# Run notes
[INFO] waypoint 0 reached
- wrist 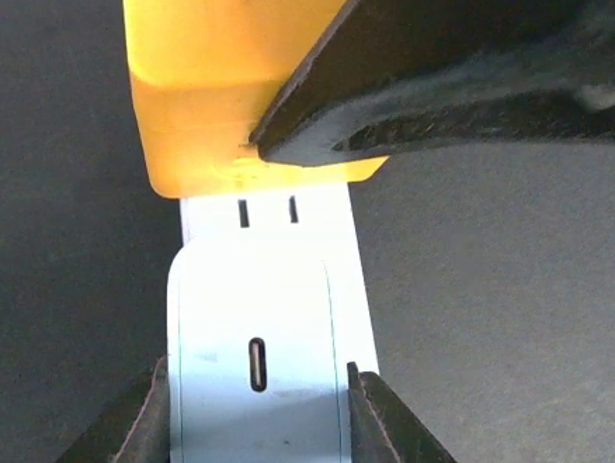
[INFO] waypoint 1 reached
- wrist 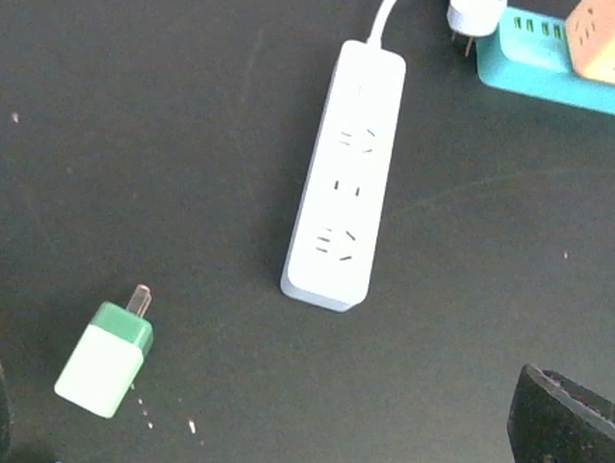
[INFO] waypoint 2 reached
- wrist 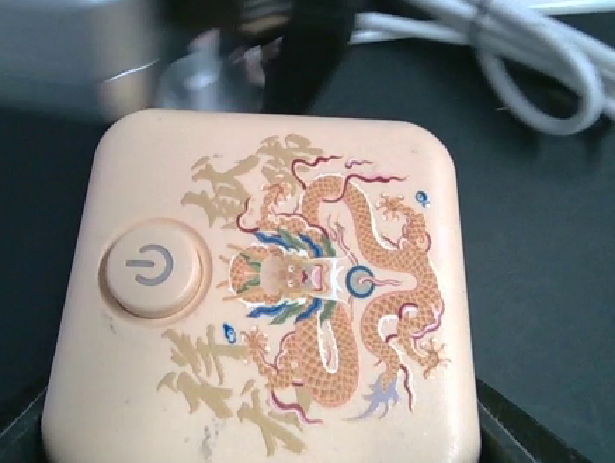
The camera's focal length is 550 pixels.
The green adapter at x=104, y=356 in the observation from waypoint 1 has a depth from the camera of 23.9 cm.
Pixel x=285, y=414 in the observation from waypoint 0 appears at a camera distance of 8.6 cm.
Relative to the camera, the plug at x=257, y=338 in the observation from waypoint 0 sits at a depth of 8.7 cm.
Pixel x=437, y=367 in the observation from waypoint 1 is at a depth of 32.0 cm.
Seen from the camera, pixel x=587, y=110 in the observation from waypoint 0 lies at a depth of 8.4 cm.
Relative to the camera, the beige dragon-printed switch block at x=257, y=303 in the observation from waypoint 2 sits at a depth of 7.6 cm.
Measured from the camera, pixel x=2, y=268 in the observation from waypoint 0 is 16.1 cm away.
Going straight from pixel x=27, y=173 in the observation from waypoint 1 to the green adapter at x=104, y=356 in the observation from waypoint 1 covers 12.9 cm.
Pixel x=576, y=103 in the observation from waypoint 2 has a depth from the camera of 27.5 cm.
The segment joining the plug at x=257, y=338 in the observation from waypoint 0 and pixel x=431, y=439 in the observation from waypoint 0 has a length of 2.9 cm.
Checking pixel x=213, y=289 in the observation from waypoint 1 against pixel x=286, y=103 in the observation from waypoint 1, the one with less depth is pixel x=213, y=289 in the observation from waypoint 1.
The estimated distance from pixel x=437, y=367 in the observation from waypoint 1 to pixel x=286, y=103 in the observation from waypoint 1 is 18.7 cm.
